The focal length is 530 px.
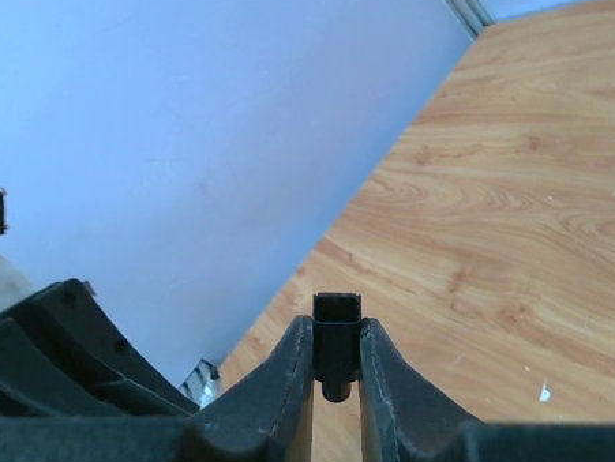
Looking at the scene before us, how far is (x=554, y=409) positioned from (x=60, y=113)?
2.189 ft

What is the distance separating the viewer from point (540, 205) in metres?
0.501

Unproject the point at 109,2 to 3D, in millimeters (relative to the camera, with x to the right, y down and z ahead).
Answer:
(-252, -293, 710)

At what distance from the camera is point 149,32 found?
0.734 metres

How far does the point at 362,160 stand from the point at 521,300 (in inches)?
18.96

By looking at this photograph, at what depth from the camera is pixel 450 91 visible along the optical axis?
2.634 ft

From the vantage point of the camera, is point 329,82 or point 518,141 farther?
point 329,82

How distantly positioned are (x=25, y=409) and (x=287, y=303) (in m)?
0.555

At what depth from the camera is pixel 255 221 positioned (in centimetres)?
83.4

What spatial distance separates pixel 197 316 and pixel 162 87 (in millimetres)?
339

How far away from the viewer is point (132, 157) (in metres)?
0.754

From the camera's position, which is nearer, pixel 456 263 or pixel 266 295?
pixel 456 263

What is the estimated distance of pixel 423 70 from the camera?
0.895 m

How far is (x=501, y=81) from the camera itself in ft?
2.333

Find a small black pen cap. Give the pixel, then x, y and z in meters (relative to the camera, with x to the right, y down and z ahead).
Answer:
(336,322), at (0.008, 0.024, 0.138)

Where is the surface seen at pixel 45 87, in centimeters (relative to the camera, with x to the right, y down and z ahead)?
(-33.1, -18.1, 70.1)

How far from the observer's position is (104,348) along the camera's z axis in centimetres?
23.9

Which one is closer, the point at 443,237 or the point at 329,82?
the point at 443,237
